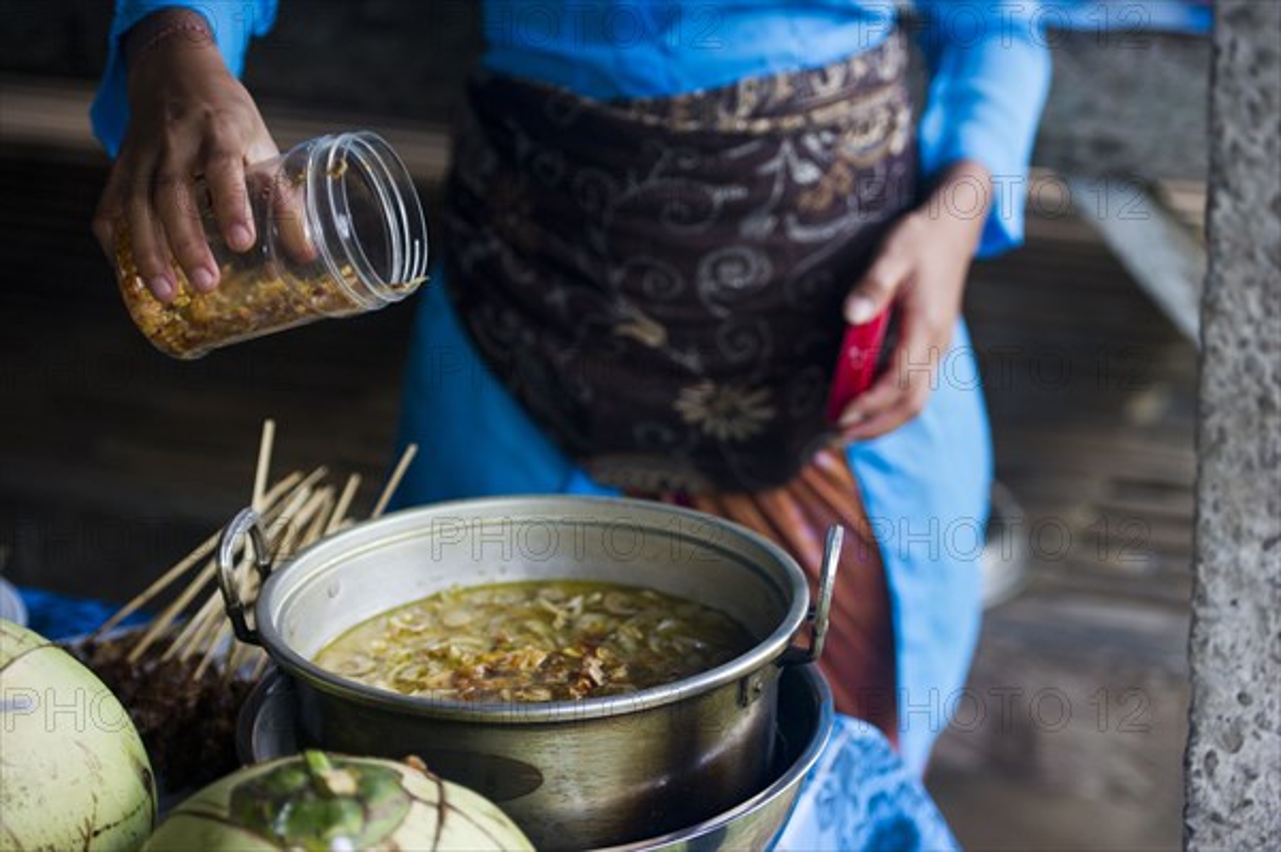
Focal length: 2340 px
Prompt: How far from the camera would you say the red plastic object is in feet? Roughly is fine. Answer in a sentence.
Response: The depth at the red plastic object is 5 feet.

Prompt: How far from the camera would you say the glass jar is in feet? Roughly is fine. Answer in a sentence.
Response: The depth at the glass jar is 4 feet.

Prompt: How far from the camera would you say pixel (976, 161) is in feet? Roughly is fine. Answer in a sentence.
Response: The depth at pixel (976, 161) is 5 feet.

